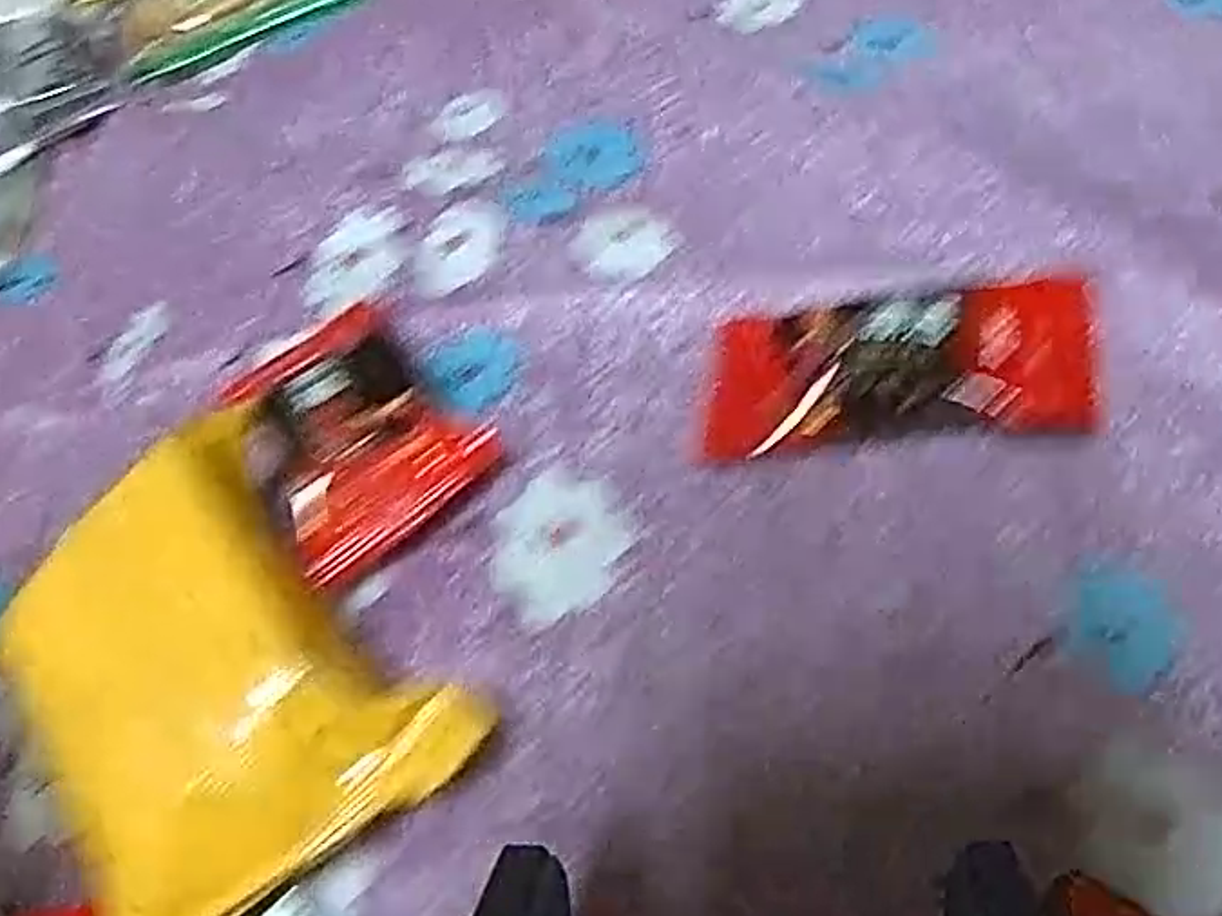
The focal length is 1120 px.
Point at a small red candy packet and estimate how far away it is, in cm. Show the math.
Location: (967, 355)
Edges: (710, 383), (1096, 351)
Size in pixels = √((1096 - 710)² + (383 - 351)²) = 387 px
Real size ≈ 6.5 cm
Depth = focal length · real size / size in pixels = 1120 · 6.5 / 387 = 18.8 cm
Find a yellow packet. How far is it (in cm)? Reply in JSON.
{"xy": [214, 732], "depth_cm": 14.0}
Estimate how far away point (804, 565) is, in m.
0.169
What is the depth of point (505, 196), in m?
0.223
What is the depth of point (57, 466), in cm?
20.9
